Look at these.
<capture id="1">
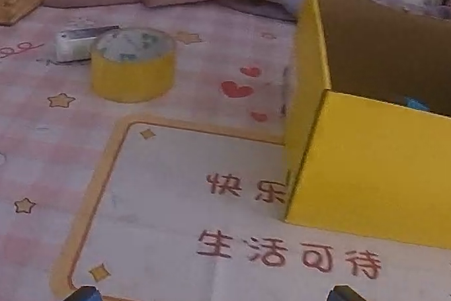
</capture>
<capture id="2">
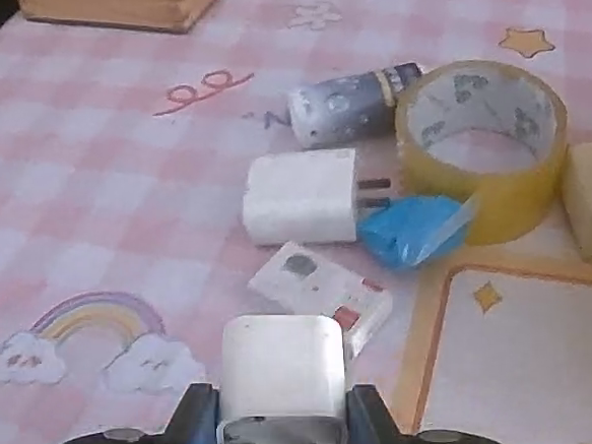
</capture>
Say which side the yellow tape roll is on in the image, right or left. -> right
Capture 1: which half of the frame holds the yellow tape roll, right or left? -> left
